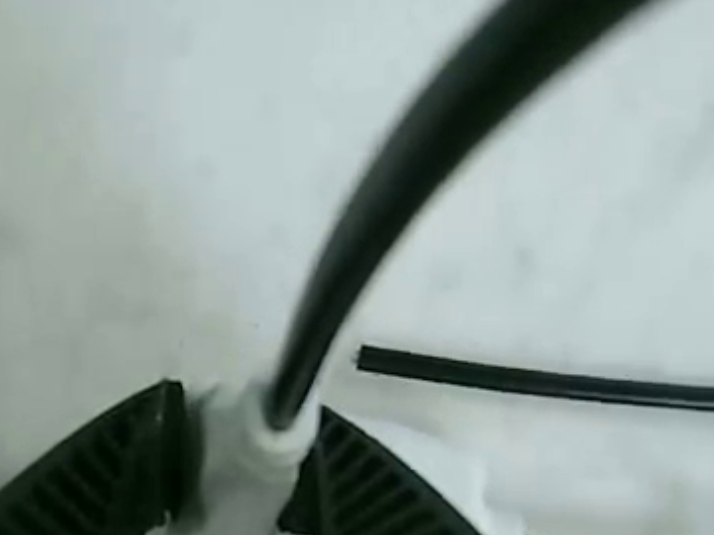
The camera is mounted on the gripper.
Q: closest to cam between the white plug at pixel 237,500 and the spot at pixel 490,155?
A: the white plug at pixel 237,500
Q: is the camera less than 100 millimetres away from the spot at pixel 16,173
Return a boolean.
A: false
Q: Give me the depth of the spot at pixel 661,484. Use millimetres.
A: about 151 millimetres
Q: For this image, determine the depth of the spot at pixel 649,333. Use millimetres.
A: about 157 millimetres
